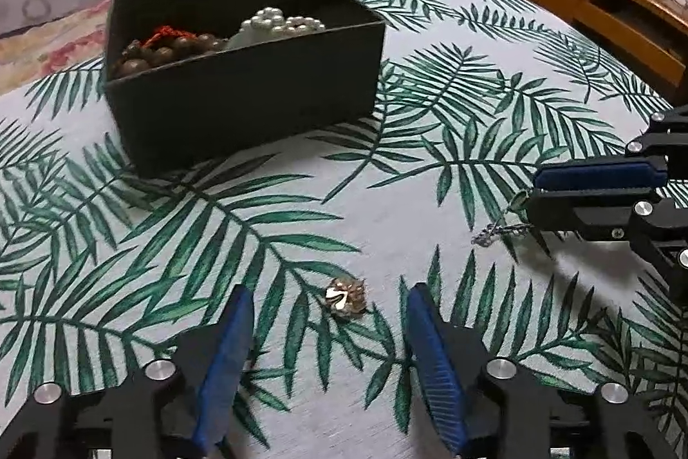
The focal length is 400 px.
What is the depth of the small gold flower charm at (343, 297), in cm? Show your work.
Real size ≈ 1.5 cm
Endpoints: (324, 297), (365, 297)
Size in pixels = 365 - 324 = 41 px
Distance = focal length × real size / size in pixels = 400 × 1.5 / 41 = 14.6 cm
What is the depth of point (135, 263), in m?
0.147
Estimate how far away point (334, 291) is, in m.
0.142
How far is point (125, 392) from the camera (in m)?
0.065
